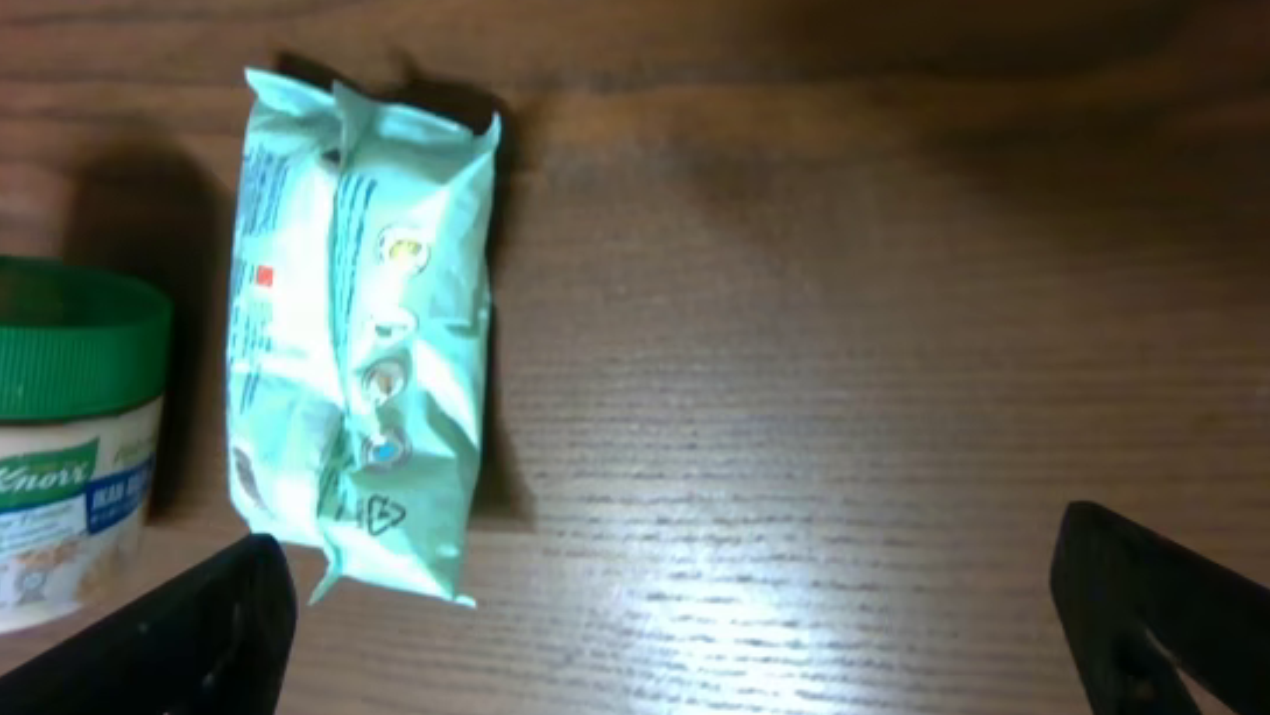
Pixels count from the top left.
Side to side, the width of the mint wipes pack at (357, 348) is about 0.065 m.
